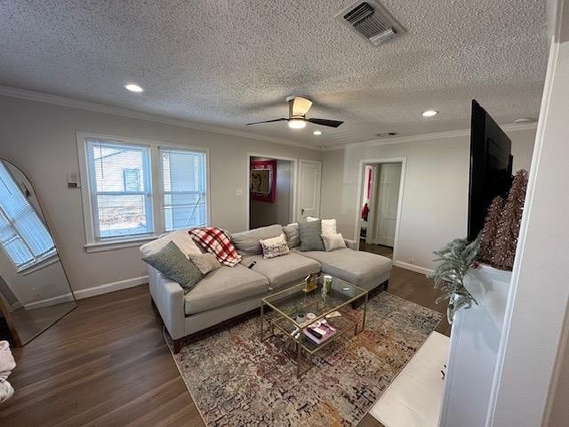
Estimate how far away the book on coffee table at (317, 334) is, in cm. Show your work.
Endpoints: (302, 330), (333, 335)
Physical size ≈ 26.9 cm
Apparent size = √((333 − 302)² + (335 − 330)²) = 31 px
Focal length ≈ 220 px
Depth = focal length × physical size / apparent size = 220 × 26.9 / 31 = 190.9 cm
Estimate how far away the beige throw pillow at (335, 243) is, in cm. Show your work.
Endpoints: (323, 243), (343, 239)
Physical size ≈ 32.9 cm
Apparent size = √((343 − 323)² + (243 − 239)²) = 20 px
Depth = focal length × physical size / apparent size = 220 × 32.9 / 20 = 361.9 cm
